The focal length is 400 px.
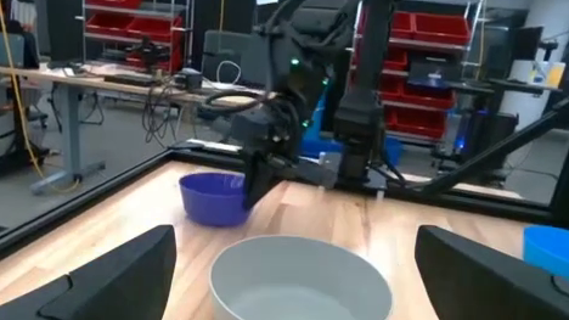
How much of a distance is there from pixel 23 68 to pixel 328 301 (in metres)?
2.553

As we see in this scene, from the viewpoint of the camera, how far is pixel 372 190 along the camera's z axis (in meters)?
0.736

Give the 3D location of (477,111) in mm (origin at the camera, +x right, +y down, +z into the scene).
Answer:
(1703, -427, 3593)

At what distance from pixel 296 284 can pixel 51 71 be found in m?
2.442

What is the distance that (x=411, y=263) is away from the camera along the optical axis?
1.693ft

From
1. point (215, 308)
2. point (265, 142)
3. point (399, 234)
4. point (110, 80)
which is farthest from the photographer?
point (110, 80)

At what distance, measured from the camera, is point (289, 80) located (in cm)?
45.7

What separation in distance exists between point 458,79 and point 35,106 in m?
3.670

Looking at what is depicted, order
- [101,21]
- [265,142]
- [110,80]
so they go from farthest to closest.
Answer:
[101,21]
[110,80]
[265,142]

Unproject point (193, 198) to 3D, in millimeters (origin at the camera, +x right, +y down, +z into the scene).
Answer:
(-125, 54, 534)

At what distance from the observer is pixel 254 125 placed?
459 mm

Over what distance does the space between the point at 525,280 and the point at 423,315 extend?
378mm

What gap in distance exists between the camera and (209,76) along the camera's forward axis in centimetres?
277.8

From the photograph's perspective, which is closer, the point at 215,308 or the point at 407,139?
the point at 215,308

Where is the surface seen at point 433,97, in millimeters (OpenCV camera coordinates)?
(1393, -578, 3798)

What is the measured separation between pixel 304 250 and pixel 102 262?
34.1 cm

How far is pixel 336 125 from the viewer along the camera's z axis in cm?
72.7

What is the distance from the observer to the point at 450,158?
3.590m

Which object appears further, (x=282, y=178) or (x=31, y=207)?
(x=31, y=207)

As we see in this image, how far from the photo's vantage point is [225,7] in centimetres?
432.1

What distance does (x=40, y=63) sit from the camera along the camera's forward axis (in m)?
2.425

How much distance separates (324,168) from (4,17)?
104.31 inches

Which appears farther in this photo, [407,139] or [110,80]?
[407,139]
